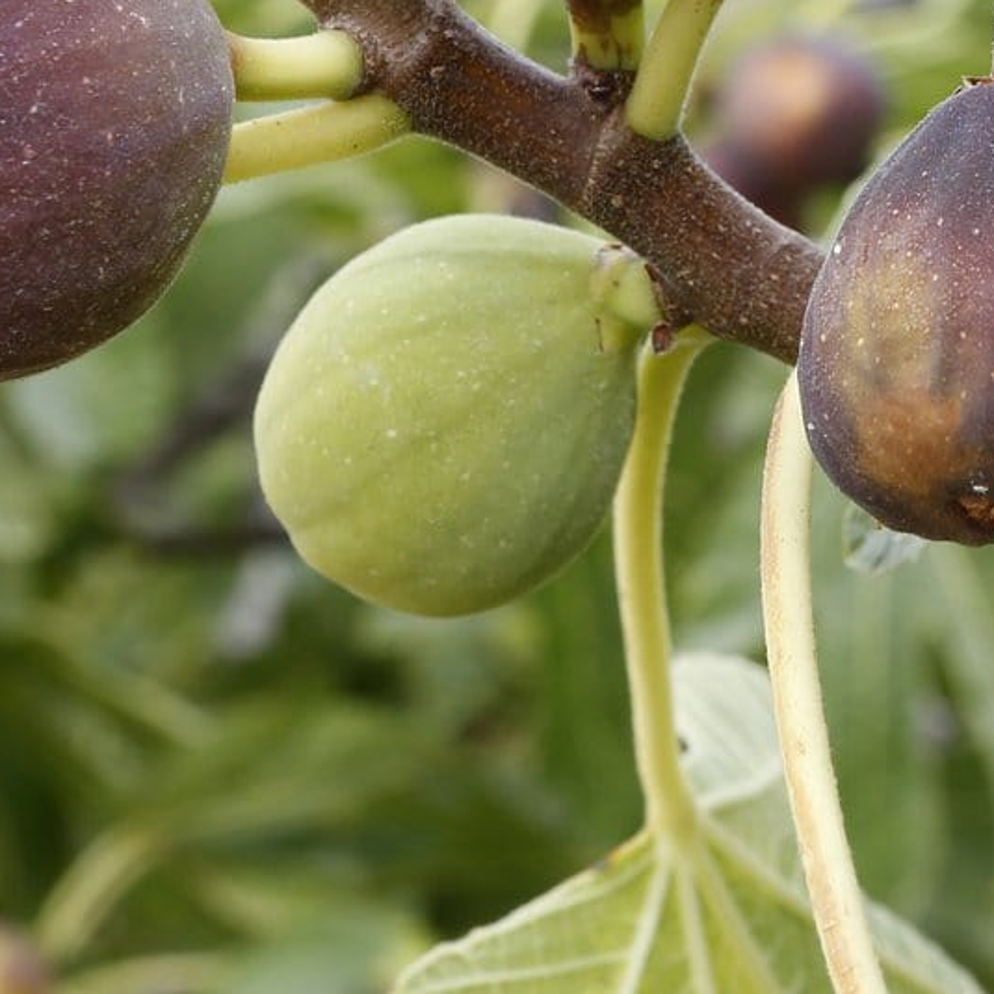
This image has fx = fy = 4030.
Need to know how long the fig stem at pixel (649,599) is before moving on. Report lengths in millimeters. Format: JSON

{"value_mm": 52}

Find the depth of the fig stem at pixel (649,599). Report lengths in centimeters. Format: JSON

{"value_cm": 43}

